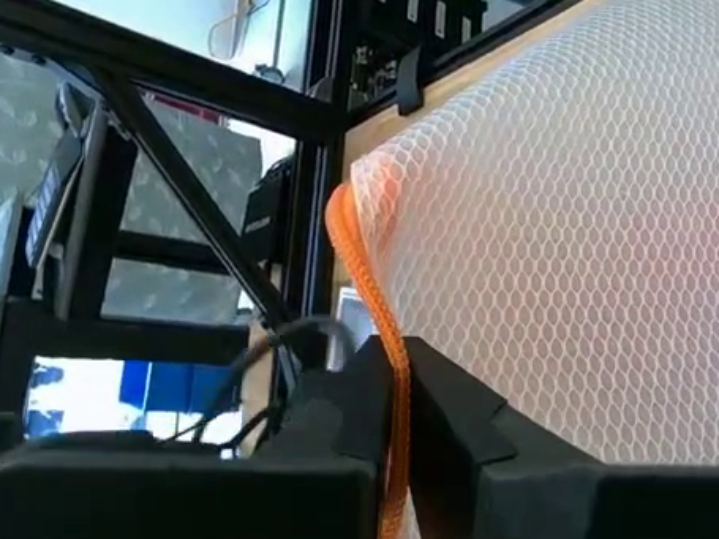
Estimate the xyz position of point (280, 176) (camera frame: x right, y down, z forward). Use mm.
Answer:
(-89, -105, 575)

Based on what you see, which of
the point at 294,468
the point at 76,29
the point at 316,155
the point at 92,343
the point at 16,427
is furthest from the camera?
the point at 92,343

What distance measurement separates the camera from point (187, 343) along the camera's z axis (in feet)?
2.75

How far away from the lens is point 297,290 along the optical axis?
0.52 m

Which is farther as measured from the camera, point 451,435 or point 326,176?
point 326,176

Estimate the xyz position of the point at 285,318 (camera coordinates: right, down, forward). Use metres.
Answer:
(-0.068, 0.045, 0.469)

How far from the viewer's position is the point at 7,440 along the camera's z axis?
0.25m

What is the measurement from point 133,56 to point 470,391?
1.383ft

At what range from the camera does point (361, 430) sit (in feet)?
0.21

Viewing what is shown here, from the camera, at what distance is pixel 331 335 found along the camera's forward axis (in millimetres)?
475

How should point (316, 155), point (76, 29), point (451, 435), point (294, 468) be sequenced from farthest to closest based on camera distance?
1. point (316, 155)
2. point (76, 29)
3. point (451, 435)
4. point (294, 468)

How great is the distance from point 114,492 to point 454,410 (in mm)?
47

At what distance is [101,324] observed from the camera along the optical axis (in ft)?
2.52

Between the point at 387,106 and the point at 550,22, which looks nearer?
the point at 550,22

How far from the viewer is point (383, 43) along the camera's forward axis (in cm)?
54.9

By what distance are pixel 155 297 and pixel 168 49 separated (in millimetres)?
1607

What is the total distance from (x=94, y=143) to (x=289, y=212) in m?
0.33

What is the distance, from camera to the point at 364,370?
0.08 metres

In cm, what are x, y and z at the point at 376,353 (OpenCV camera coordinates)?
(0.3, 1.5, 9.3)

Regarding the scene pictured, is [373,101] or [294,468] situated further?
[373,101]

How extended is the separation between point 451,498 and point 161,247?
1323mm

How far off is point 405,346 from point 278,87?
428 mm

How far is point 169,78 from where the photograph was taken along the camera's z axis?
1.368 feet
